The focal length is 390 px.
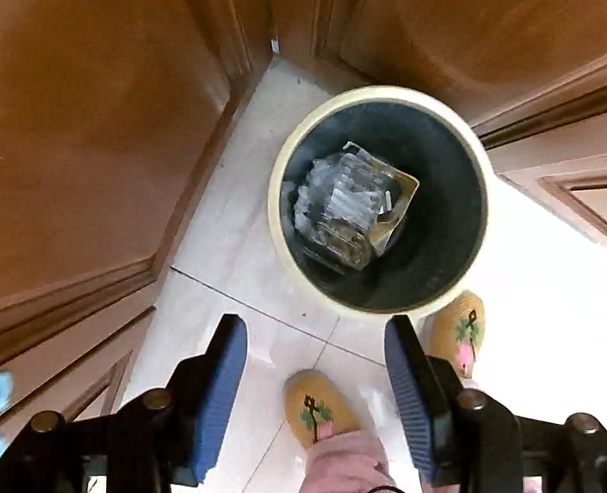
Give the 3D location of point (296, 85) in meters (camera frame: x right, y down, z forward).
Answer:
(-0.012, -0.242, 0.559)

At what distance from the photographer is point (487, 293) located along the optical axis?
58.6 centimetres

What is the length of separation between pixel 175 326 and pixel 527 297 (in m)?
0.59

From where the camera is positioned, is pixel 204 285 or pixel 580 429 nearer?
pixel 580 429

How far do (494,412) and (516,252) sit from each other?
1.947 feet

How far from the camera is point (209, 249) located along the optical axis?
0.59m

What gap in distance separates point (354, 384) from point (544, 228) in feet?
1.36

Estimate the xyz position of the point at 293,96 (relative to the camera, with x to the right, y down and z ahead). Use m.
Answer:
(-0.015, -0.223, 0.561)

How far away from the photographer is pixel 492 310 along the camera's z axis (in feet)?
1.93

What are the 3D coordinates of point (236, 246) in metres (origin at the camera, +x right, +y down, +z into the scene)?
(-0.102, 0.000, 0.592)

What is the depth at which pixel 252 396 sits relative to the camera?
1.982ft

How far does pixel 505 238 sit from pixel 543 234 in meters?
0.08

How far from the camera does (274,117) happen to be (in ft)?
1.85

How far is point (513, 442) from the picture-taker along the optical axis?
63 millimetres

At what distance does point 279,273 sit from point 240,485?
1.348ft

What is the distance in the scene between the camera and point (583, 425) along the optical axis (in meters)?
0.06

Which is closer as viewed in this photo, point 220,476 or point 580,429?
point 580,429

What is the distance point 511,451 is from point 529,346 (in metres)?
0.66

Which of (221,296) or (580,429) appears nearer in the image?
(580,429)

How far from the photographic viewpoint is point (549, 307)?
1.945ft

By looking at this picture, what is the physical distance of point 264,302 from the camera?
0.60m
